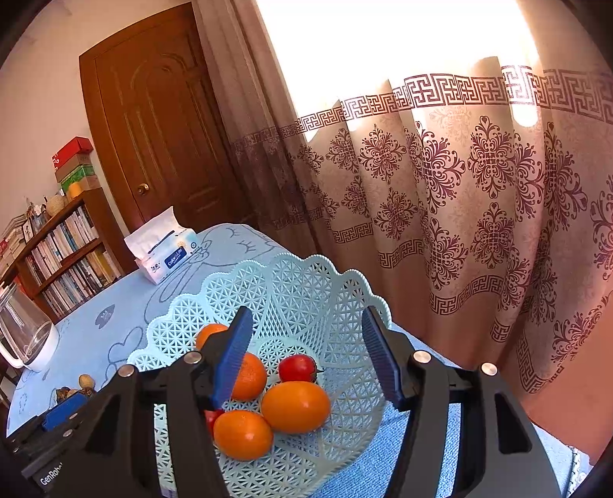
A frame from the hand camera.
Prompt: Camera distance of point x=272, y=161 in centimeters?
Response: approximately 96.8 centimeters

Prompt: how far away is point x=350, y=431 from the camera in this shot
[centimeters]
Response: approximately 10.0 centimeters

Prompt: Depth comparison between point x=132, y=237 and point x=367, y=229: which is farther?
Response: point x=367, y=229

